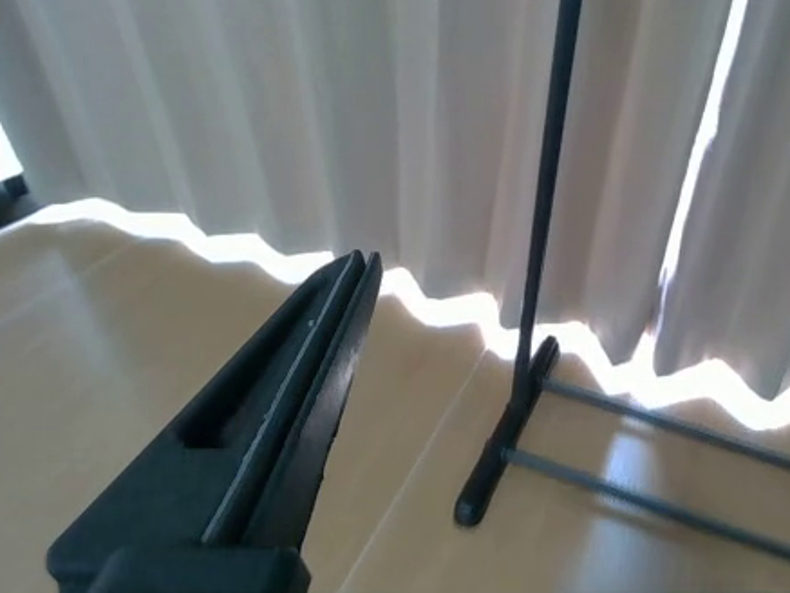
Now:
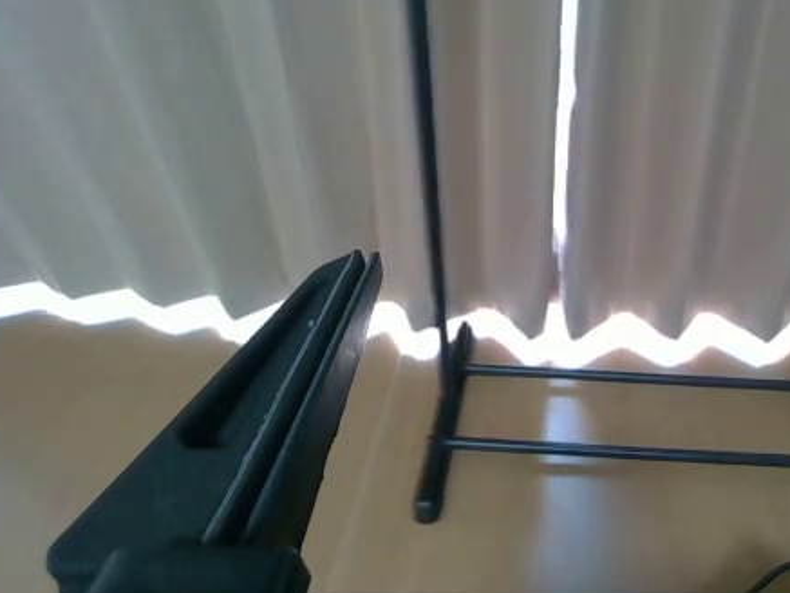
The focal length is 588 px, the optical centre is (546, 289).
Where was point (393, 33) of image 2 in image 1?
[543, 34]
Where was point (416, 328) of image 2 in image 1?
[505, 326]
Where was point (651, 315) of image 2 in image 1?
[747, 369]
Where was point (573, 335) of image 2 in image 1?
[660, 371]
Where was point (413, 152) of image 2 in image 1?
[538, 155]
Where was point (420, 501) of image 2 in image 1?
[463, 504]
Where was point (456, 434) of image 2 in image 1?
[516, 446]
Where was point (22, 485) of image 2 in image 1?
[132, 385]
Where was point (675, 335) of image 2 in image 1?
[769, 396]
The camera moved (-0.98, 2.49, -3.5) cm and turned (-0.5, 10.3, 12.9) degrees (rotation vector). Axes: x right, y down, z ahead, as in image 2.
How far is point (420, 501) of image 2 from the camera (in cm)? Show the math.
Same point in image 1: (463, 504)
Lens distortion: small
Without the rotation = (463, 504) rotated by (0.5, -10.3, -12.9) degrees = (405, 531)
Shift in y = 531 - 501 = 30 px
Pixels from centre = 531 - 289 = 242 px
Depth = (focal length · move down - pixels from centre · move ahead) / shift = (588 · 2.49 - 242 · (-3.5)) / 30 = (1464.12 - (-847)) / 30 = 2311.12 / 30 = 77.0 cm
